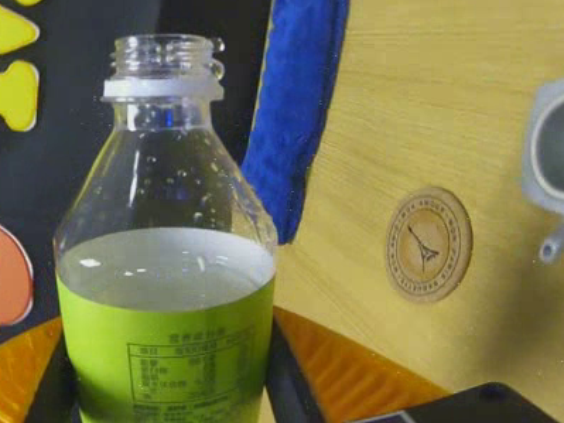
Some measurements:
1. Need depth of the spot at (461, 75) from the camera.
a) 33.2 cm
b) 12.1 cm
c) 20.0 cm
a) 33.2 cm
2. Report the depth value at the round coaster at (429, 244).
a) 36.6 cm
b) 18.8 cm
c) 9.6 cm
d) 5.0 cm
a) 36.6 cm
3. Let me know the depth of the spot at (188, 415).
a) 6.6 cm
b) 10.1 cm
b) 10.1 cm
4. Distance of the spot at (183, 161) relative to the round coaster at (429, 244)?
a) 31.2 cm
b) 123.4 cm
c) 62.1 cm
a) 31.2 cm
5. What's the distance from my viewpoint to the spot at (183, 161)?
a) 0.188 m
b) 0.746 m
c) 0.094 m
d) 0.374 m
c) 0.094 m
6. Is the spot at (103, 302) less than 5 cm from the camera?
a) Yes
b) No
b) No
